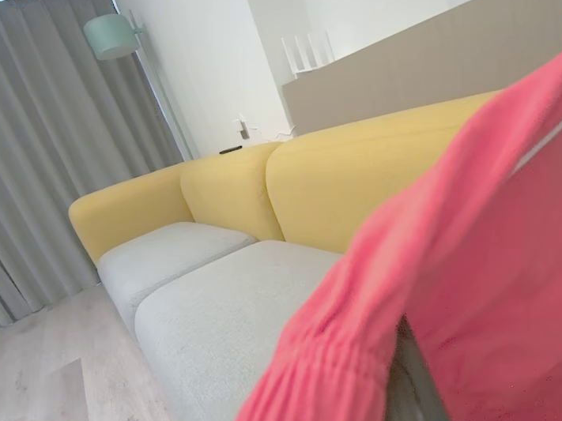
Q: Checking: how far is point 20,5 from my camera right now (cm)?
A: Around 301 cm
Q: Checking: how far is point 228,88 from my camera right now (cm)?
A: Around 219 cm
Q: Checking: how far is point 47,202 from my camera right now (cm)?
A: Around 307 cm
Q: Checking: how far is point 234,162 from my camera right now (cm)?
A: Around 177 cm
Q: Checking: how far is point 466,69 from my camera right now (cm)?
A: Around 96 cm
